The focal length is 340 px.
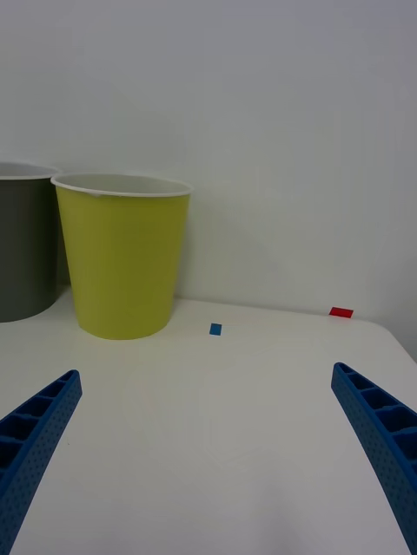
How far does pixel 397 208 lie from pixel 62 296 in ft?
2.083

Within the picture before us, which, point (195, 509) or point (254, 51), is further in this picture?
point (254, 51)

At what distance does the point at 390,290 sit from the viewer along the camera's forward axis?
2.187 feet

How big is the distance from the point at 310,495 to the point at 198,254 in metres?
0.441

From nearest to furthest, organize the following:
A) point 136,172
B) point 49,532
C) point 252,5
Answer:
point 49,532 → point 252,5 → point 136,172

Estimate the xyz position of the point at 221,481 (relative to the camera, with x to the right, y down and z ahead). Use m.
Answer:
(0.016, 0.195, 0.327)

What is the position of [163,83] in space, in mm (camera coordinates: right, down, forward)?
(-67, -319, 548)

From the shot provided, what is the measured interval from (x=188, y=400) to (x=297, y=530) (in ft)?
0.594

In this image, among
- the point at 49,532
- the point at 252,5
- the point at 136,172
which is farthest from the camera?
the point at 136,172

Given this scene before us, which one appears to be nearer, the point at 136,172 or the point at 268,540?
the point at 268,540

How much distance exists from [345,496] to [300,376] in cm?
18.3

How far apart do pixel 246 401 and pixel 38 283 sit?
0.379 metres

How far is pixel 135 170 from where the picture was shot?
60.7cm

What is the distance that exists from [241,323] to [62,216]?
34.8 centimetres

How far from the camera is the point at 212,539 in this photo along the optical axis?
10.93 inches

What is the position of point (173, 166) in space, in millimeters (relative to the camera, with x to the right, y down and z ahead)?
(-56, -200, 601)

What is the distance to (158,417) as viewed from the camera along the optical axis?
1.291ft

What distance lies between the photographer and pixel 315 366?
523 millimetres

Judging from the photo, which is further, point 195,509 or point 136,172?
point 136,172

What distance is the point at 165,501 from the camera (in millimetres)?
303

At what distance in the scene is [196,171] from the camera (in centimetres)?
60.1

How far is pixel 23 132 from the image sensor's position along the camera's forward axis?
0.592 metres

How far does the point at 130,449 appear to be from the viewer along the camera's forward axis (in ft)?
1.147
